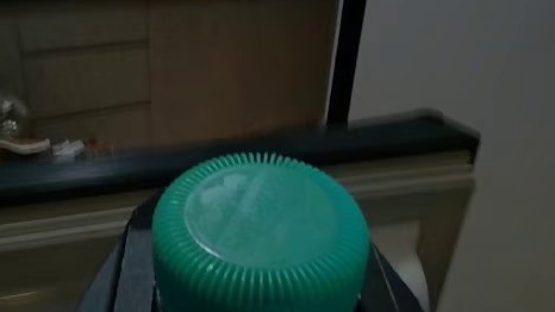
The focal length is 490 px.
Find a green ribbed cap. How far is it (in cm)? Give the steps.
Location: (262, 239)
Opposite edges: (154, 260), (366, 260)
Size in pixels = 366 − 154 = 212 px
True size ≈ 2.9 cm
Distance = focal length × true size ÷ size in pixels = 490 × 2.9 ÷ 212 = 6.7 cm
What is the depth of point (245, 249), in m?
0.062
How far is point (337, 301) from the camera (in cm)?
6.2
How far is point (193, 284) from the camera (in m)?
0.061
